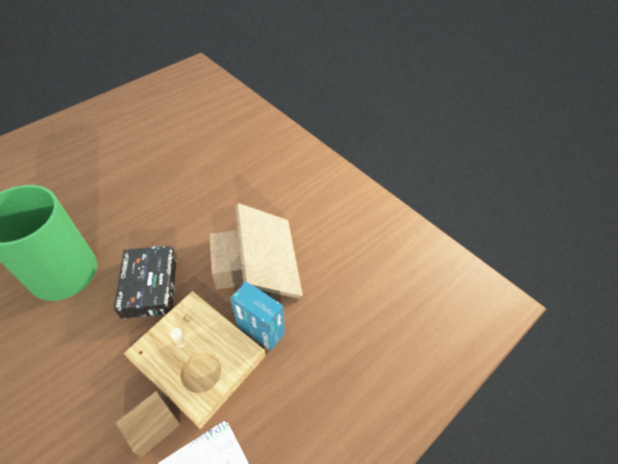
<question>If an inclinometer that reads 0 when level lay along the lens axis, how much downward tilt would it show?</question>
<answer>53°</answer>
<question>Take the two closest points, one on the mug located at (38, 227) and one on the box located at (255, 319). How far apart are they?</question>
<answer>7 inches</answer>
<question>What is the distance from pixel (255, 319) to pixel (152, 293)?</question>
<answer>5 inches</answer>
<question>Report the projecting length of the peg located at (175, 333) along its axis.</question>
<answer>1 inch</answer>
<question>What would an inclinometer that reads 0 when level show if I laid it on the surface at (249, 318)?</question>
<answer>90°</answer>
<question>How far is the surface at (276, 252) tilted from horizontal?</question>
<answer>37°</answer>
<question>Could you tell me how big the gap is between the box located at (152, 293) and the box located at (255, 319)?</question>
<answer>3 inches</answer>
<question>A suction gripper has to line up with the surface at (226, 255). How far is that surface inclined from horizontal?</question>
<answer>0°</answer>
